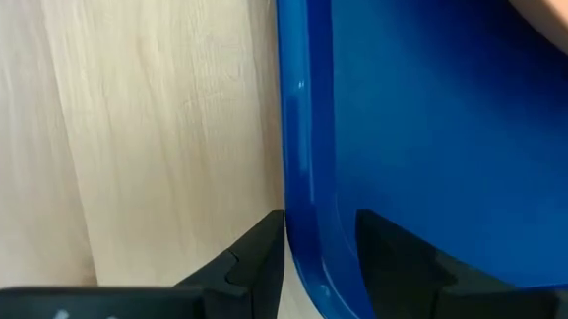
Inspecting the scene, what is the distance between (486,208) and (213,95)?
0.11 metres

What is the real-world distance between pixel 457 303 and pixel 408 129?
7.4cm

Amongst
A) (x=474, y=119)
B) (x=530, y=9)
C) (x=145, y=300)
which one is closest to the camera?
(x=145, y=300)

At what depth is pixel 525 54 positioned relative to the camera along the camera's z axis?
11.4 centimetres

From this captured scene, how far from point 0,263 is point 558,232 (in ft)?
0.68

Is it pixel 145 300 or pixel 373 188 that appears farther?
pixel 373 188

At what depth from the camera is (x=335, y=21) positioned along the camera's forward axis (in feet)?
0.35

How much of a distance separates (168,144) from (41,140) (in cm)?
4.1

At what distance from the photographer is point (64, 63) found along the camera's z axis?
0.351 ft

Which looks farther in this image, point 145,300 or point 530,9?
point 530,9

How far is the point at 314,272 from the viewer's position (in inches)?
4.15

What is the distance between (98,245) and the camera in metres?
0.11

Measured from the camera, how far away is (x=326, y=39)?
0.10m

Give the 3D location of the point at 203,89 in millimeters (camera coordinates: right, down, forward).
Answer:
(-28, -25, 114)

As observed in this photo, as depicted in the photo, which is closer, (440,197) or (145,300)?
(145,300)

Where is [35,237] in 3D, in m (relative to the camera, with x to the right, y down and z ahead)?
(-0.085, 0.027, 0.109)

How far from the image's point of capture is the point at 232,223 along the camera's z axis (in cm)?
11.8

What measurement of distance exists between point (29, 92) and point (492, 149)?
164mm

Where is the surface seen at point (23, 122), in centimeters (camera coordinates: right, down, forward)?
(-8.6, -1.2, 10.6)

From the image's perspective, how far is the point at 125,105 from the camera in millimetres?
110

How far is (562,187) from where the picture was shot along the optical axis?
0.12m

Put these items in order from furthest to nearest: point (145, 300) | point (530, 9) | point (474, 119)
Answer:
point (474, 119) → point (530, 9) → point (145, 300)

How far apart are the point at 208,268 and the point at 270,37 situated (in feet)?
0.27
